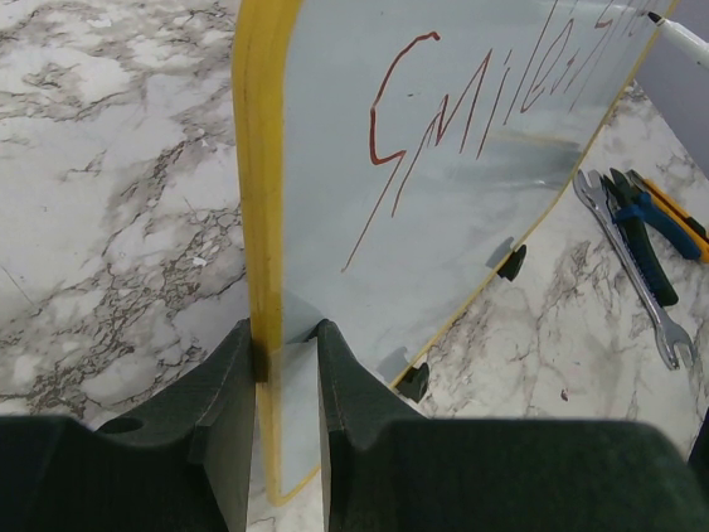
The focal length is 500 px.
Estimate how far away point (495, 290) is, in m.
0.414
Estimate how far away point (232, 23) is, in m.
0.381
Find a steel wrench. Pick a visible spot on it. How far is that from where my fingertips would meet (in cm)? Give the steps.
Where the fingertips would meet: at (287, 333), depth ≈ 14.9 cm
Steel wrench: at (589, 192), depth ≈ 51.2 cm
Forward = object depth - fingertip depth = 51.2 - 14.9 = 36.3 cm
Right of the fingertips ≈ 30.0 cm
Down from the fingertips ≈ -10.1 cm
Straight-line distance = sqrt(forward^2 + right^2 + down^2) = sqrt(36.3^2 + 30.0^2 + (-10.1)^2) = 48.2 cm
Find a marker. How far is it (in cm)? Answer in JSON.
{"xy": [671, 32], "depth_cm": 26.4}
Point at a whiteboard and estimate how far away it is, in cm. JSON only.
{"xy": [450, 91], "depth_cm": 12.0}
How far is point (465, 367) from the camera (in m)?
0.374
